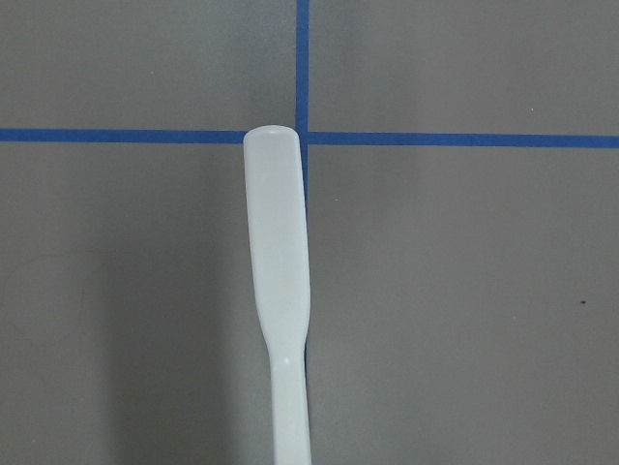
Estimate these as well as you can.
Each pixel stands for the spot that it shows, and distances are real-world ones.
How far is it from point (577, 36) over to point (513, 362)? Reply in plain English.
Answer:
Taking depth into account, point (577, 36) and point (513, 362) are 26.8 cm apart.
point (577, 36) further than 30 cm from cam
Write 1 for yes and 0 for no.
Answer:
1
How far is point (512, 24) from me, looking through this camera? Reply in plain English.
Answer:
Point (512, 24) is at a depth of 35.6 cm.
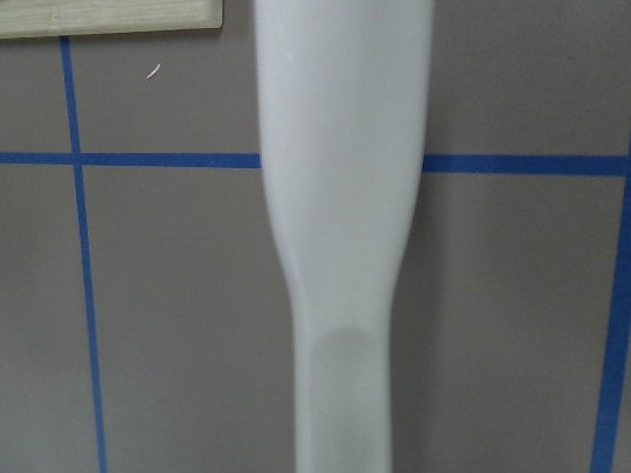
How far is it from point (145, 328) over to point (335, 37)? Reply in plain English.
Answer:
Taking depth into account, point (145, 328) and point (335, 37) are 37.0 cm apart.
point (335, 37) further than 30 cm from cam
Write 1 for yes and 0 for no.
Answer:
0
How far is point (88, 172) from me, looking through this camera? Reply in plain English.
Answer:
Point (88, 172) is at a depth of 42.9 cm.
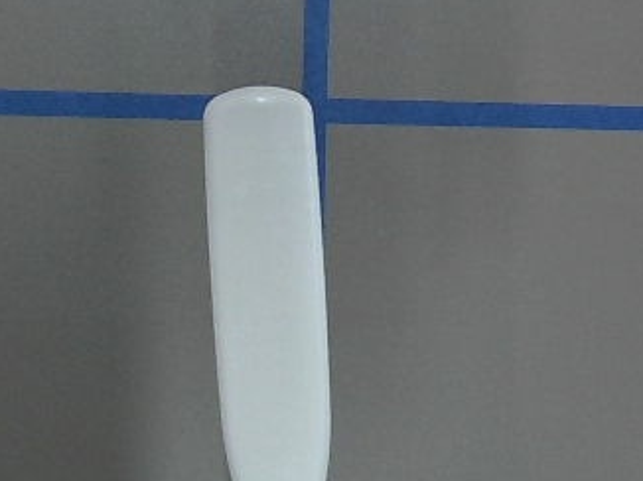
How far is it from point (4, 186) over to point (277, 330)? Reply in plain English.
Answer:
Taking depth into account, point (4, 186) and point (277, 330) are 13.2 cm apart.
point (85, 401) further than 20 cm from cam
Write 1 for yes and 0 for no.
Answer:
1
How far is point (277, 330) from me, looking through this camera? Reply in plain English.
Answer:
Point (277, 330) is at a depth of 30.3 cm.
